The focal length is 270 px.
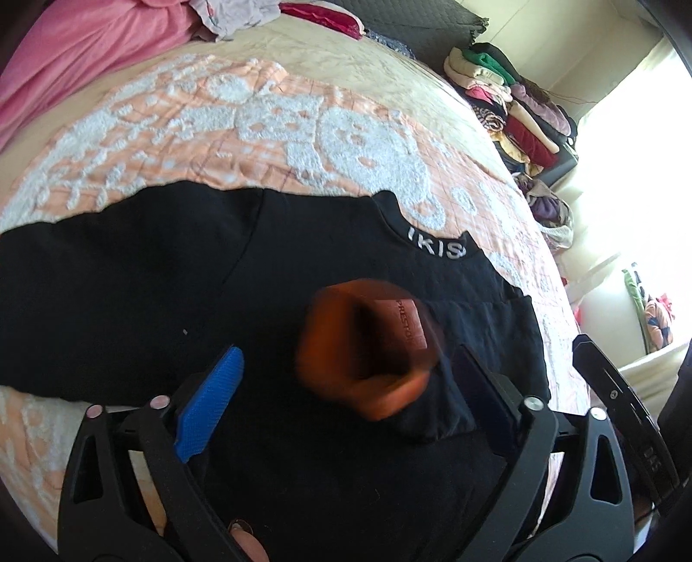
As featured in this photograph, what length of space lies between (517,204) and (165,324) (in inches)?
29.38

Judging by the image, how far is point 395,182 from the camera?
333mm

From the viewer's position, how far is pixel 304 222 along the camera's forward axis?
0.682ft

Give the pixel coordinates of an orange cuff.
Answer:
(368, 350)

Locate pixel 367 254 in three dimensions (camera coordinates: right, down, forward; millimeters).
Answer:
(19, -18, 227)

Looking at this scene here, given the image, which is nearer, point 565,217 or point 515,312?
point 515,312

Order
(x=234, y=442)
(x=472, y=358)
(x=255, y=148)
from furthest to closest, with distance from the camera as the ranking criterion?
(x=255, y=148), (x=234, y=442), (x=472, y=358)

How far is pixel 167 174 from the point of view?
18.2 centimetres

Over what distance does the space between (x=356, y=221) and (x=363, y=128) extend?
0.22 meters

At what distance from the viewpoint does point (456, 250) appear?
11.08 inches

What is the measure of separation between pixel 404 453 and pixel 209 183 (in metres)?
0.26

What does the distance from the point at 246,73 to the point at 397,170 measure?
0.28 meters

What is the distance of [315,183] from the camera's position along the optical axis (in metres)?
0.26

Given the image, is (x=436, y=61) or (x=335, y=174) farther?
(x=436, y=61)

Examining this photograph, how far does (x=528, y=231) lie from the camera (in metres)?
0.53

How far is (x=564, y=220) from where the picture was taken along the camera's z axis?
1185 mm

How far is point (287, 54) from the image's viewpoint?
1.491 ft

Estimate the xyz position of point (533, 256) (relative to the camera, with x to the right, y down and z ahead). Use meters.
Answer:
(0.405, -0.041, 0.471)
